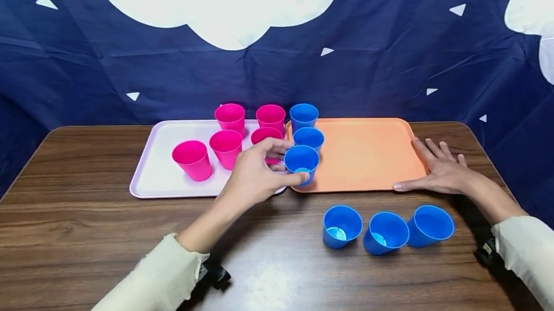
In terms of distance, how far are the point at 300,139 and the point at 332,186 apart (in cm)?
12.7

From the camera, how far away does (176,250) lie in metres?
0.361

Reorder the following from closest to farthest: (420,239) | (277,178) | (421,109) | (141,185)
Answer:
(277,178) → (420,239) → (141,185) → (421,109)

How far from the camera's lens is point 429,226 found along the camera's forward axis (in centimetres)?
42.8

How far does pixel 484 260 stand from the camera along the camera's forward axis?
1.447 ft

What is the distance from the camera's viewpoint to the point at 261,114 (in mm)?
571

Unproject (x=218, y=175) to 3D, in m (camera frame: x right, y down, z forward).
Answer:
(-0.120, 0.044, 0.581)

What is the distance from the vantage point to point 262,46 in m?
0.498

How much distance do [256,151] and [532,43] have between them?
548 mm

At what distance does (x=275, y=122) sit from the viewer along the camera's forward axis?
570 millimetres

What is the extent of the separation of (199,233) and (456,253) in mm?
443

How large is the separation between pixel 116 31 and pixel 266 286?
20.56 inches

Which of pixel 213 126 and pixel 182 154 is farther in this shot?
pixel 213 126

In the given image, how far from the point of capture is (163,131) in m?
0.650

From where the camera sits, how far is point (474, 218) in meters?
0.526

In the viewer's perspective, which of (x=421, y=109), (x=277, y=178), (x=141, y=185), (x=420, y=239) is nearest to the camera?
(x=277, y=178)

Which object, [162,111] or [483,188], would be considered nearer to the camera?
[483,188]

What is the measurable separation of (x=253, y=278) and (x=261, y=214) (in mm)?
118

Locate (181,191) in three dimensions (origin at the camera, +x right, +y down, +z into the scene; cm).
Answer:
(-18.8, 7.9, 56.4)

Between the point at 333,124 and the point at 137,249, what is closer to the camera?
the point at 137,249

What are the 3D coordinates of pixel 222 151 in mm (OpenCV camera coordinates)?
(-104, -10, 539)

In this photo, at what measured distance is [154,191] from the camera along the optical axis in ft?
1.824

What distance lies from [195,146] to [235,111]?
0.118 metres
